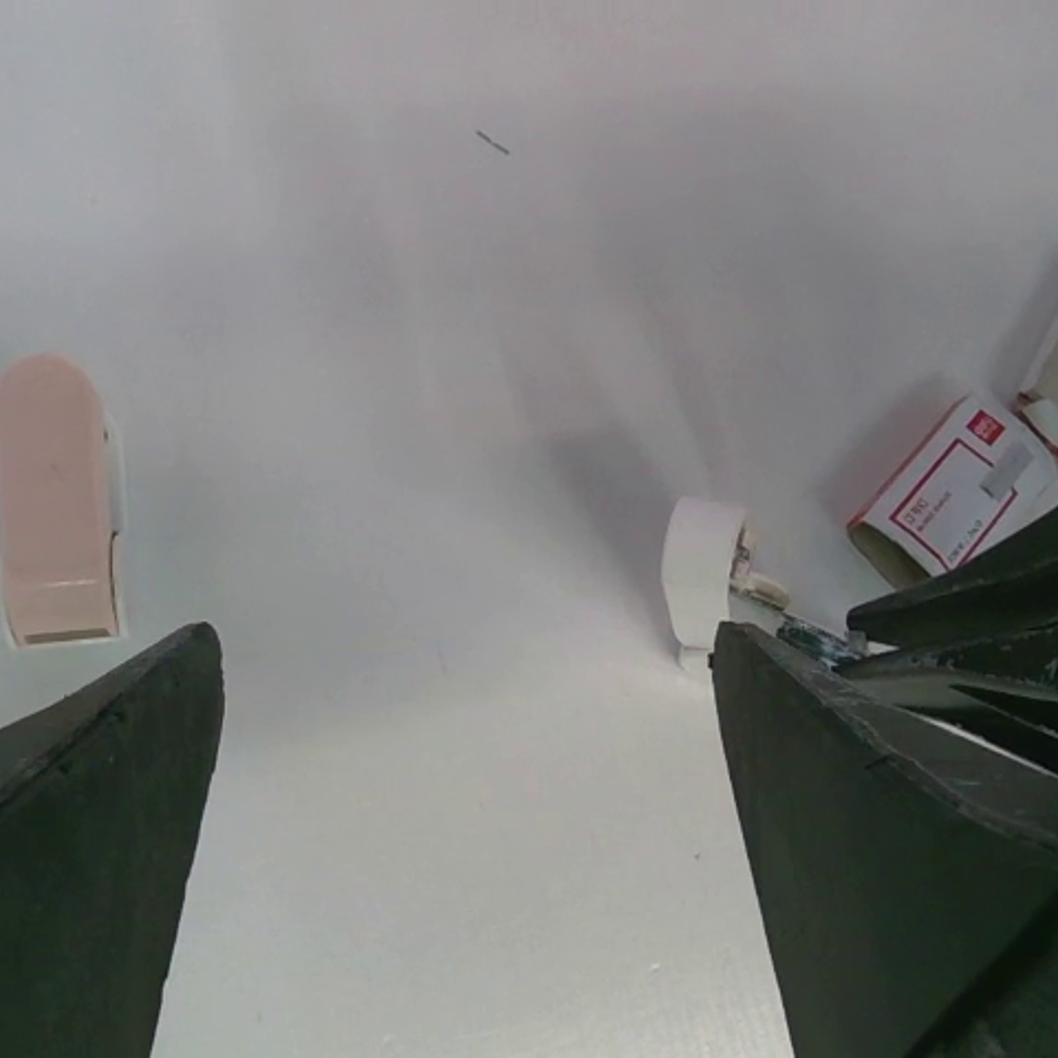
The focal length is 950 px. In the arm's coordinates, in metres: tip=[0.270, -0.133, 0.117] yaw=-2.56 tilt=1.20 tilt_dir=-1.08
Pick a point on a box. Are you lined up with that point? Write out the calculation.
Box: at (957, 497)
Going straight down, the gripper lands at: (377, 723)
Error right in the picture ≈ 0.175 m
Error up in the picture ≈ 0.070 m
Picture right, in the arm's axes = (cos(yaw), sin(yaw)) = (cos(-2.56), sin(-2.56)) = (-0.836, -0.549)
Picture up, in the arm's axes = (-sin(yaw), cos(yaw)) = (0.549, -0.836)
Move = error right * picture right + error up * picture up = 0.175 * (-0.836, -0.549) + 0.070 * (0.549, -0.836) = (-0.108, -0.155) m
New position = tip + move = (0.270, -0.133) + (-0.108, -0.155) = (0.162, -0.288) m
Length of the move = sqrt((-0.108)^2 + (-0.155)^2) = 0.189 m
Lined up (within 0.02 m)? 0.189 >= 0.02, so no
